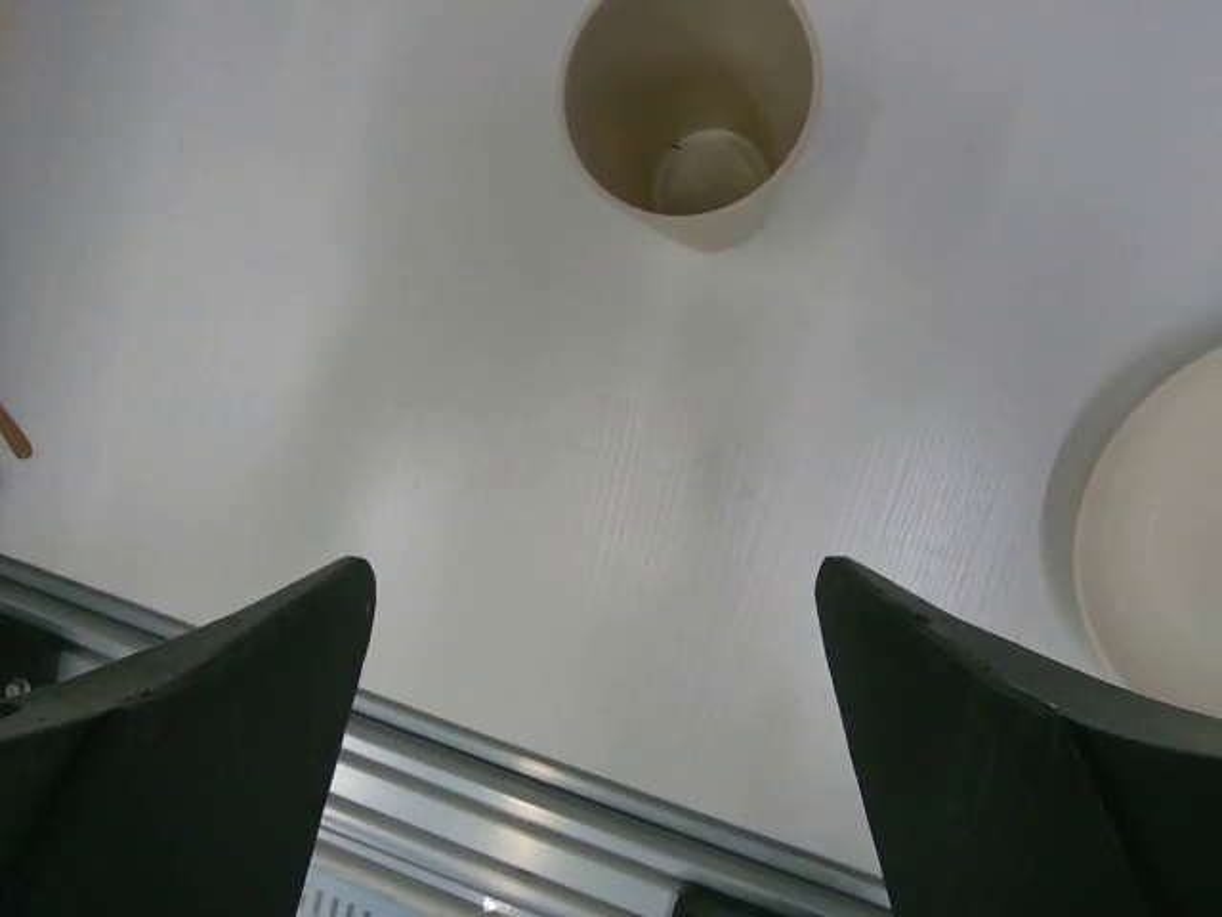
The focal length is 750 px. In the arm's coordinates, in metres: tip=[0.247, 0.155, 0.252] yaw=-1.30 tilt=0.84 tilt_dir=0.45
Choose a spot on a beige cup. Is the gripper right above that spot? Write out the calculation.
Beige cup: pixel (690, 94)
Going straight down, the gripper lands at: (692, 483)
Offset right in the image ≈ 0.002 m
Offset up in the image ≈ 0.173 m
Image right, in the arm's axes = (cos(yaw), sin(yaw)) = (cos(-1.30), sin(-1.30)) = (0.267, -0.964)
Image up, in the arm's axes = (-sin(yaw), cos(yaw)) = (0.964, 0.267)
Move = offset right · image right + offset up · image up = 0.002 · (0.267, -0.964) + 0.173 · (0.964, 0.267) = (0.167, 0.044) m
Goal = tip + move = (0.247, 0.155) + (0.167, 0.044) = (0.414, 0.199) m
Length of the move = √(0.167² + 0.044²) = 0.173 m
Lined up (within 0.02 m)? 0.173 ≥ 0.02, so no
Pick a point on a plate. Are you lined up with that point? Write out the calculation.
Plate: pixel (1148, 539)
Going straight down, the gripper lands at: (692, 483)
Offset right in the image ≈ 0.209 m
Offset up in the image ≈ -0.022 m
Image right, in the arm's axes = (cos(yaw), sin(yaw)) = (cos(-1.30), sin(-1.30)) = (0.267, -0.964)
Image up, in the arm's axes = (-sin(yaw), cos(yaw)) = (0.964, 0.267)
Move = offset right · image right + offset up · image up = 0.209 · (0.267, -0.964) + (-0.022) · (0.964, 0.267) = (0.035, -0.207) m
Goal = tip + move = (0.247, 0.155) + (0.035, -0.207) = (0.282, -0.052) m
Length of the move = √(0.035² + (-0.207)²) = 0.210 m
Lined up (within 0.02 m)? 0.210 ≥ 0.02, so no
